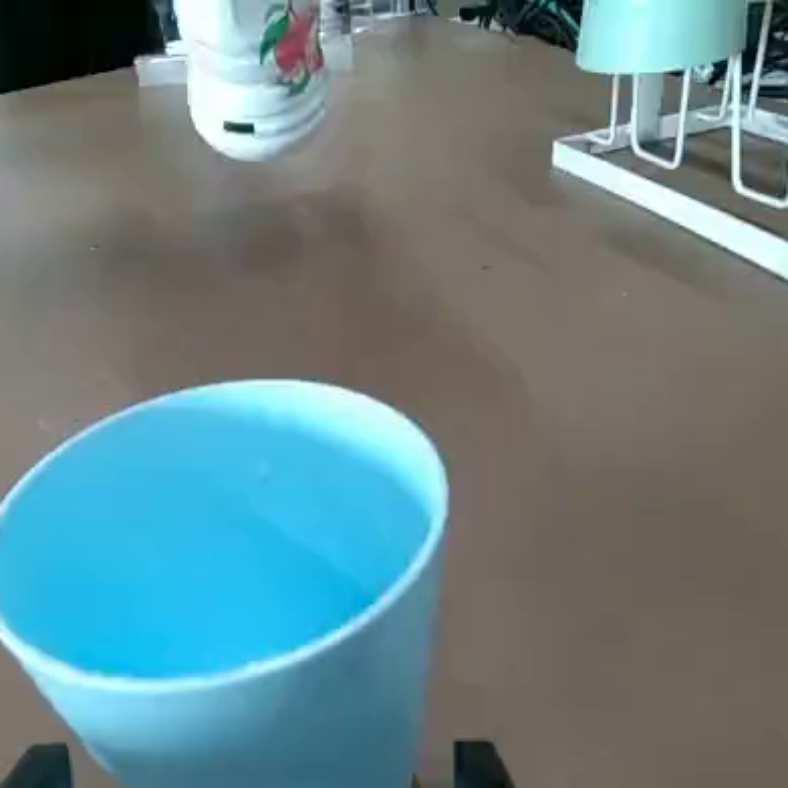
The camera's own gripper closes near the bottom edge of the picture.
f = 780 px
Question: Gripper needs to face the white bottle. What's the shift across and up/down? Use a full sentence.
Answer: For a straight-on approach to the white bottle, shift the end effector 19 mm left and 232 mm up.

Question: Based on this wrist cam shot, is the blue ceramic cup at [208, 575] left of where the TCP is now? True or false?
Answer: true

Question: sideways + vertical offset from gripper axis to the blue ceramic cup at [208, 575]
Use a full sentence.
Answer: Aligning the claw with the blue ceramic cup at [208, 575] in the gripper's frame takes 14 mm left and 33 mm up.

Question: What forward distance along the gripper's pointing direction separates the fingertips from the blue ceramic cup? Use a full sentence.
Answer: In the gripper's forward direction, the gap from the tips to the blue ceramic cup measures 21 mm.

